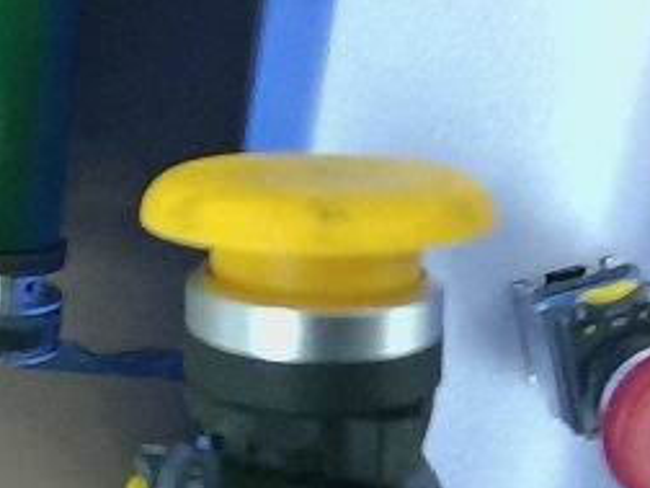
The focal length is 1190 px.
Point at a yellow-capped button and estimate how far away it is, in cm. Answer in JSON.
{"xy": [297, 228], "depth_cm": 13.4}
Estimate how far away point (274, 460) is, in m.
0.14
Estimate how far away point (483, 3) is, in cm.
31.0
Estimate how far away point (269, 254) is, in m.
0.14
